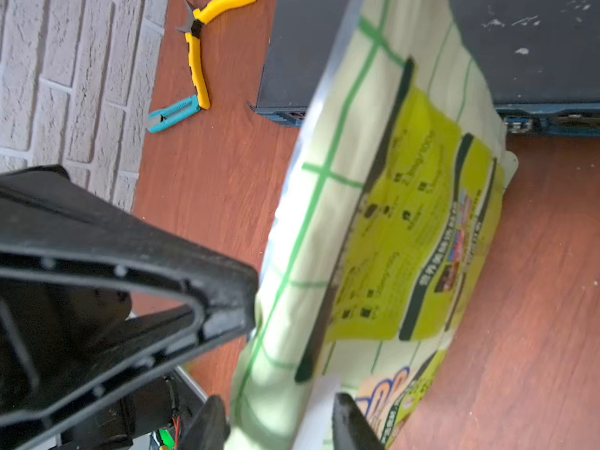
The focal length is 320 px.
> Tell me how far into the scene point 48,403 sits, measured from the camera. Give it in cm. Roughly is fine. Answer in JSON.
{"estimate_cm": 8}
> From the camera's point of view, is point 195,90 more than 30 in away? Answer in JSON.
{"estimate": false}
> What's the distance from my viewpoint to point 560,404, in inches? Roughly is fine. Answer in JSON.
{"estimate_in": 8}
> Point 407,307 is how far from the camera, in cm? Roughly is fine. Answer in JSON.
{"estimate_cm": 13}
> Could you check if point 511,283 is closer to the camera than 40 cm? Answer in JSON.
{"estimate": true}
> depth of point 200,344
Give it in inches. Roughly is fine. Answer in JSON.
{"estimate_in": 3}
